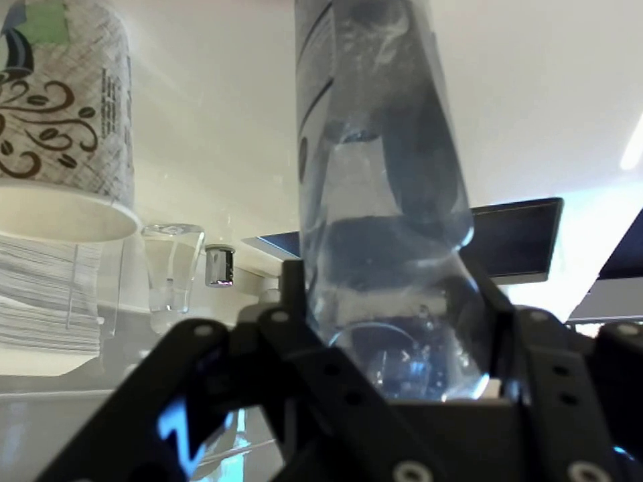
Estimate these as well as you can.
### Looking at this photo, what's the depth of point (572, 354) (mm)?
Close to 105 mm.

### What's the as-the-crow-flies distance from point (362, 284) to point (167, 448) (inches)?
I'd say 3.4 in.

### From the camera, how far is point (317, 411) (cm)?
I'd estimate 8.6 cm.

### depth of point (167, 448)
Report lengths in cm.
Its depth is about 8.5 cm.

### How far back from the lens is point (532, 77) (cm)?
It's about 33.0 cm away.

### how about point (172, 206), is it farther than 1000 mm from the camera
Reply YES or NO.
NO

